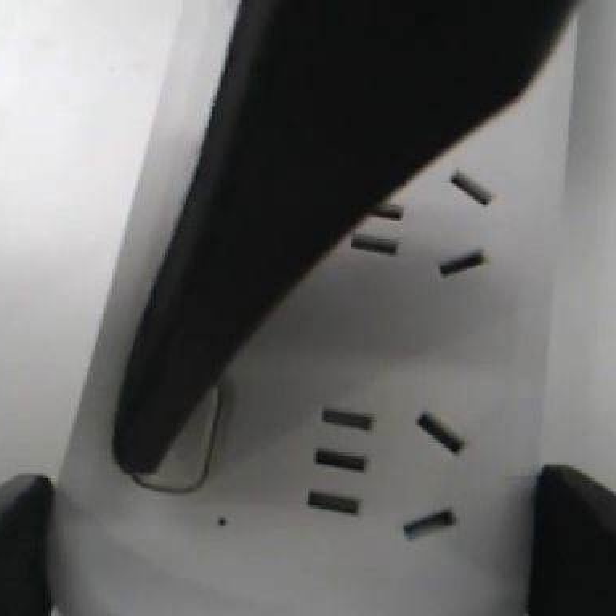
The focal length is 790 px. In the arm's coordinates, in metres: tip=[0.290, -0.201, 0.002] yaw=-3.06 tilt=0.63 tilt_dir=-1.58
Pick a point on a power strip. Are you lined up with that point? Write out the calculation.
Power strip: at (416, 595)
Where the gripper would land, going straight down: (295, 559)
Gap right in the picture ≈ 0.016 m
Gap up in the picture ≈ -0.004 m
Picture right, in the arm's axes = (cos(yaw), sin(yaw)) = (cos(-3.06), sin(-3.06)) = (-0.997, -0.082)
Picture up, in the arm's axes = (-sin(yaw), cos(yaw)) = (0.082, -0.997)
Move = gap right × picture right + gap up × picture up = 0.016 × (-0.997, -0.082) + (-0.004) × (0.082, -0.997) = (-0.016, 0.003) m
Goal = tip + move = (0.290, -0.201) + (-0.016, 0.003) = (0.274, -0.198) m
Distance to move = √((-0.016)² + 0.003²) = 0.016 m
Lined up (within 0.02 m)? 0.016 < 0.02, so yes
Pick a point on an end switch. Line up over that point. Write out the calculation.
End switch: at (199, 462)
Where the gripper would land, going straight down: (295, 559)
Gap right in the picture ≈ -0.015 m
Gap up in the picture ≈ 0.013 m
Picture right, in the arm's axes = (cos(yaw), sin(yaw)) = (cos(-3.06), sin(-3.06)) = (-0.997, -0.082)
Picture up, in the arm's axes = (-sin(yaw), cos(yaw)) = (0.082, -0.997)
Move = gap right × picture right + gap up × picture up = -0.015 × (-0.997, -0.082) + 0.013 × (0.082, -0.997) = (0.016, -0.012) m
Goal = tip + move = (0.290, -0.201) + (0.016, -0.012) = (0.306, -0.213) m
Distance to move = √(0.016² + (-0.012)²) = 0.02000 m
Lined up before the move (within 0.02 m)? 0.02000 ≥ 0.02, so no
